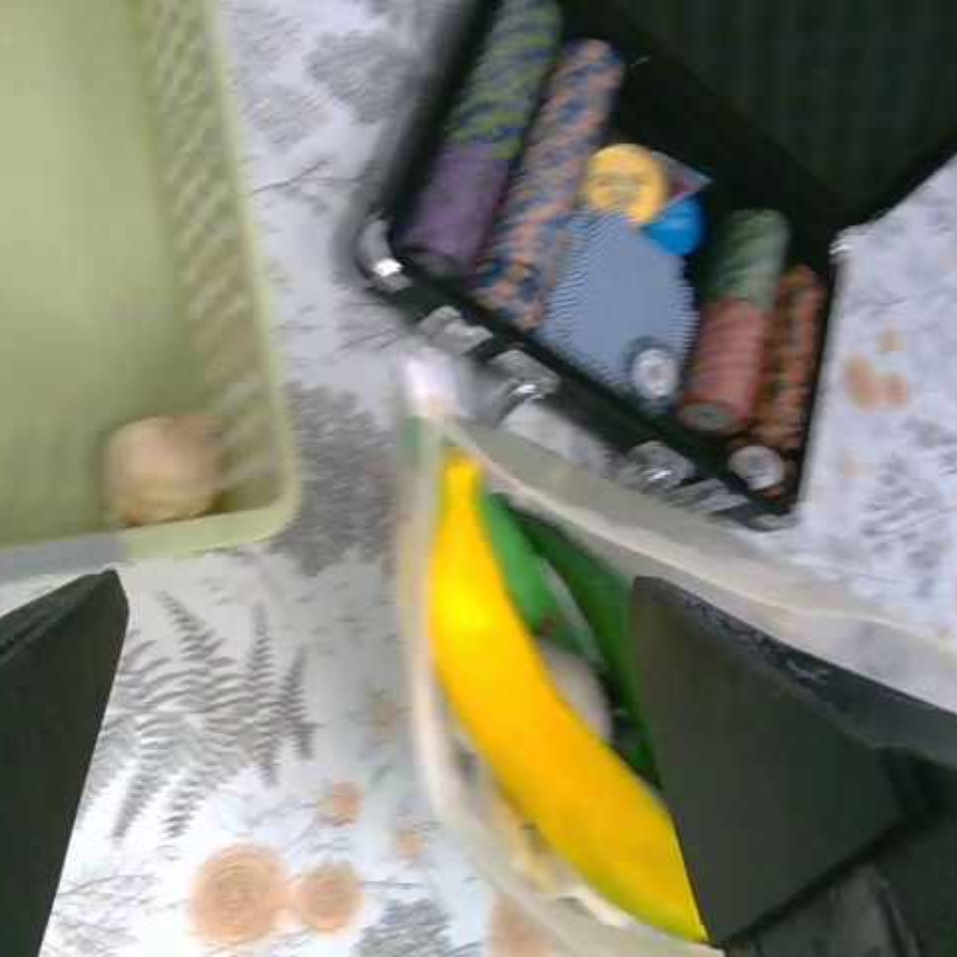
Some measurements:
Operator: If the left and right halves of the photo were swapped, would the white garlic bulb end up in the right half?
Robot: Yes.
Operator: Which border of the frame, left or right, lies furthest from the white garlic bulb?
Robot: Right.
